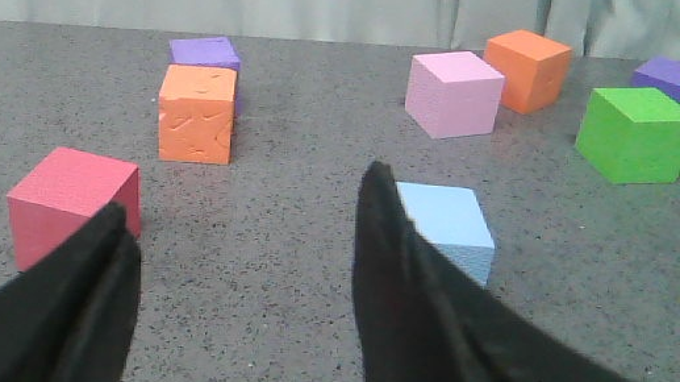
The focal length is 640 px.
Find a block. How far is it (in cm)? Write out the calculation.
Location: (70, 183)
Endpoints: (9, 219), (138, 178)
Apparent size = √((138 − 9)² + (219 − 178)²) = 135 px
True size ≈ 8.2 cm
Depth = focal length × true size ÷ apparent size = 640 × 8.2 ÷ 135 = 38.9 cm
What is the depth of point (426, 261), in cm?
9.3
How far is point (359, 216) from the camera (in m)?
0.120
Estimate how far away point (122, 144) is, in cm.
56.8
